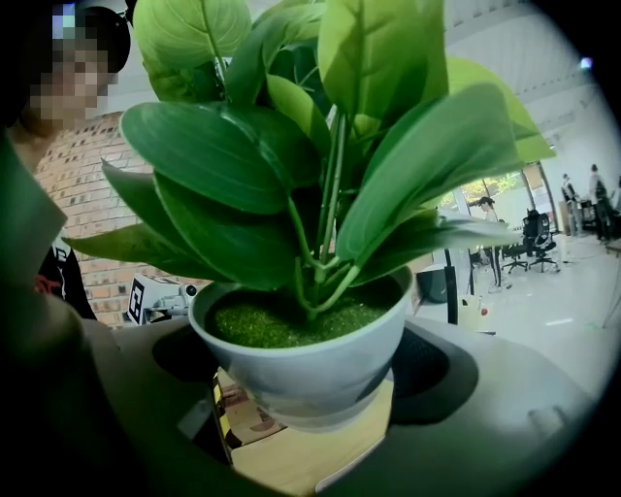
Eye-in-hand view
- Looking at this photo, what's the depth of the point at x=431, y=301? (in feet) Format: JSON
- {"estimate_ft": 6.6}
